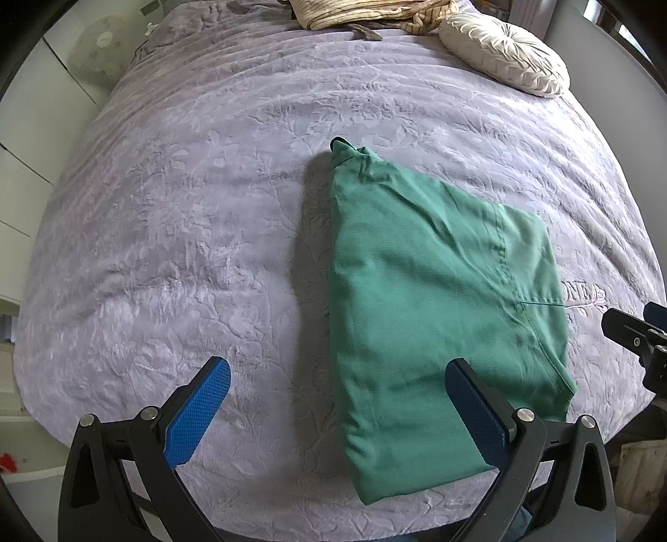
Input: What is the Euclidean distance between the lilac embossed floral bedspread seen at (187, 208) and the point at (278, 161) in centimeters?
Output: 13.8 cm
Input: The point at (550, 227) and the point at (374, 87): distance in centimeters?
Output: 34.3 cm
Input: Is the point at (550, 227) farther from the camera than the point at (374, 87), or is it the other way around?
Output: the point at (374, 87)
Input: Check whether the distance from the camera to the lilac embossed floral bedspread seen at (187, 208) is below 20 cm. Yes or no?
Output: no
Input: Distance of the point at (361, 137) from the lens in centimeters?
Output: 30.2 cm
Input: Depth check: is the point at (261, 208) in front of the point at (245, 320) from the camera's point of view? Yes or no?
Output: no
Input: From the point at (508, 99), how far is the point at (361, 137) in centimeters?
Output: 35.0 cm
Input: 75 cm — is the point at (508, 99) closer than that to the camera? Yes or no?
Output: yes
